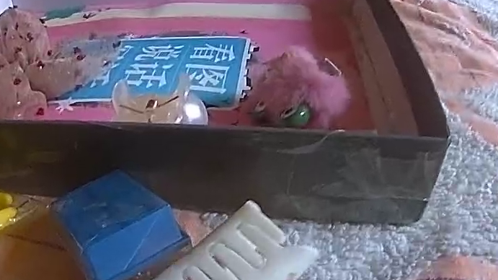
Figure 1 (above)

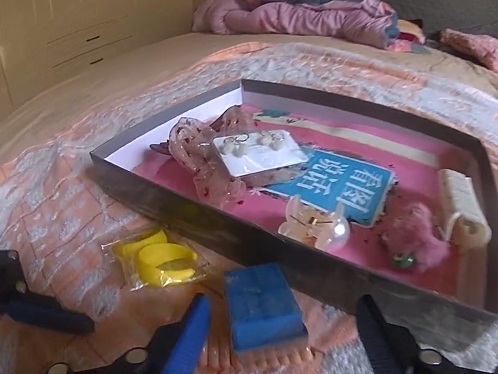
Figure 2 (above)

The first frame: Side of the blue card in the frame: left.
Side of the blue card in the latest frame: right.
